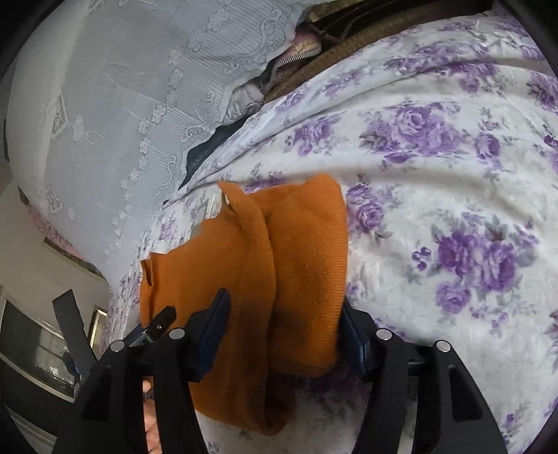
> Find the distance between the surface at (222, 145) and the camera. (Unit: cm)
39 cm
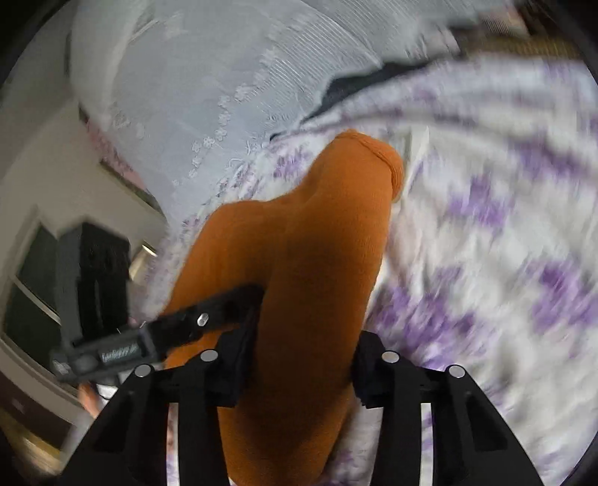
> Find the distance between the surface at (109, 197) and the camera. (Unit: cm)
122 cm
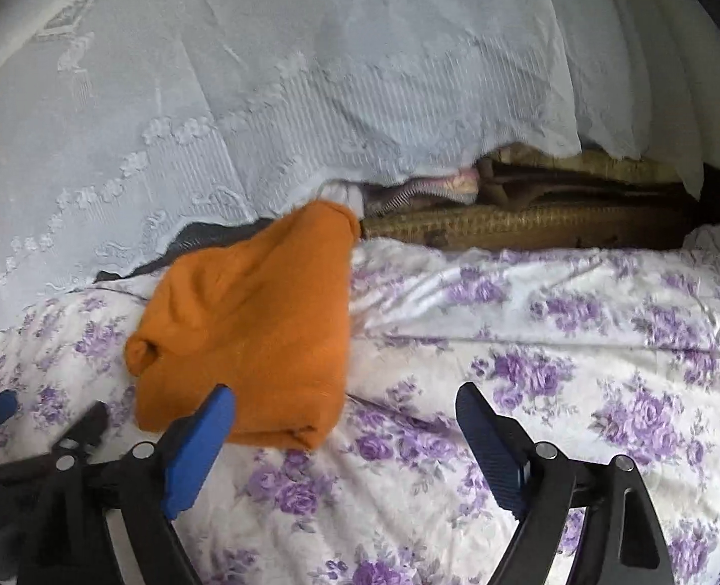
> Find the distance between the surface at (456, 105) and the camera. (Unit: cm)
30 cm
